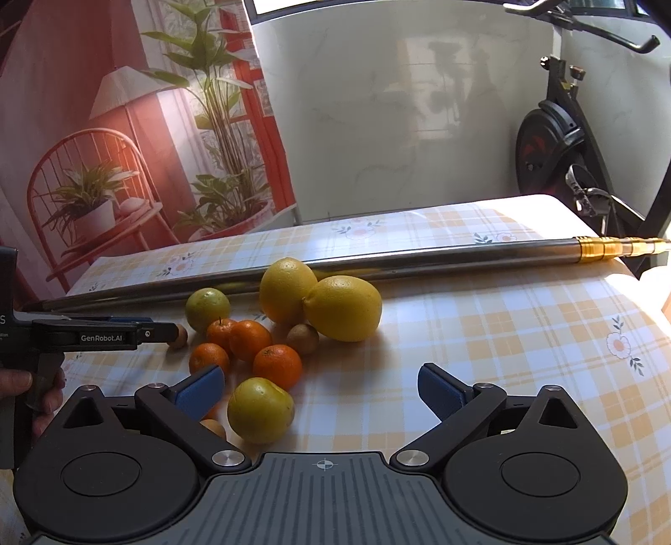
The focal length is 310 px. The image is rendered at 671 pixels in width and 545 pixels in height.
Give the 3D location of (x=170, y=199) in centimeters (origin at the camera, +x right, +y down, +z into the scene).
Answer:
(-50.6, -31.3, 92.2)

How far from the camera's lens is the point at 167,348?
1.026 ft

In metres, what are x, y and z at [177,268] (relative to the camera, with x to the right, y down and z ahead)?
(-0.222, -0.038, 0.444)

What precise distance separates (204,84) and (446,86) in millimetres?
957

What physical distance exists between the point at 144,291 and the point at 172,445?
37.8 cm

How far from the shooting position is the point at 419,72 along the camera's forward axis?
3.313 feet

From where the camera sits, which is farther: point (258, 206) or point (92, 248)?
point (258, 206)

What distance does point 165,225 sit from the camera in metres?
0.941

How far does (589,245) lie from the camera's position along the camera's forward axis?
0.253 m

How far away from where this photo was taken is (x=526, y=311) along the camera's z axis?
24.6 cm

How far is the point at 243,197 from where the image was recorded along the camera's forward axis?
108.5cm

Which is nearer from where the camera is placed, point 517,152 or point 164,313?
point 164,313

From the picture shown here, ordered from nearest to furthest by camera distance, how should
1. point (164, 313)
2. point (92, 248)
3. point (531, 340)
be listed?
point (531, 340) → point (164, 313) → point (92, 248)

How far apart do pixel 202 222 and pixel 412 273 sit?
920mm

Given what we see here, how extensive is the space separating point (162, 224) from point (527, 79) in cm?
159.3

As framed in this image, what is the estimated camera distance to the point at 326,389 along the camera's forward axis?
24.0 cm

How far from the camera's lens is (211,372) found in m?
0.119

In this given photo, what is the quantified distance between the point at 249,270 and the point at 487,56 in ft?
4.458

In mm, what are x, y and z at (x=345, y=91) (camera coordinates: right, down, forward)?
(95, -838, 1101)

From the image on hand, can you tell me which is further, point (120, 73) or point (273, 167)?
point (273, 167)

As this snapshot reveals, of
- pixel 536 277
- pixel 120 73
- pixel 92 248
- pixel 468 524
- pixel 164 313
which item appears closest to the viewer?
pixel 468 524

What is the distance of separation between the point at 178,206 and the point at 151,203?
4.03 inches

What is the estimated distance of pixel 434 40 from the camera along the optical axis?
35.45 inches
